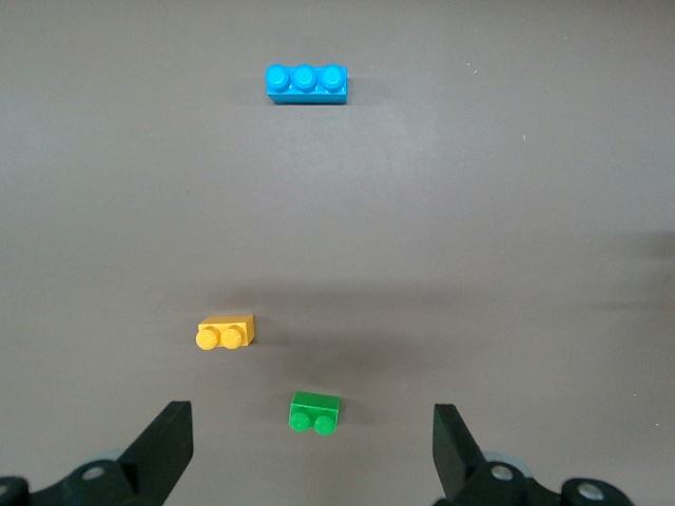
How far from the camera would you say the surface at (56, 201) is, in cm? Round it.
54 cm.
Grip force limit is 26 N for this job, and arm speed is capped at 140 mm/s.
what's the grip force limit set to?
The grip force limit is 26 N.
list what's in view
three toy bricks, two black gripper fingers, grey surface
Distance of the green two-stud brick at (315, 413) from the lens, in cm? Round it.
53 cm.
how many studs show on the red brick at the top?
It's blue, with three studs showing.
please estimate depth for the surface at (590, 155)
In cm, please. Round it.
51 cm.
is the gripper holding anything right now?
No, nothing is between the fingers.
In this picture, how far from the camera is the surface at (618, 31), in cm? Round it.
49 cm.
